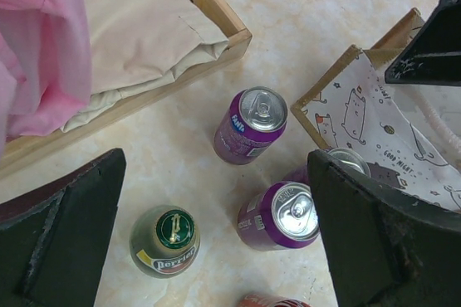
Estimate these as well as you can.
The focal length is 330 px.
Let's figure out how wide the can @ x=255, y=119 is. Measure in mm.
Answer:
Approximately 59 mm.
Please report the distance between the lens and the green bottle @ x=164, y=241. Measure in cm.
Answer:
Somewhere near 20.6 cm.
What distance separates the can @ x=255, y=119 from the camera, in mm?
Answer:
The depth is 337 mm.
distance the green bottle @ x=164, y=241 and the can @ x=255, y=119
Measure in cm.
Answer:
~16.9 cm
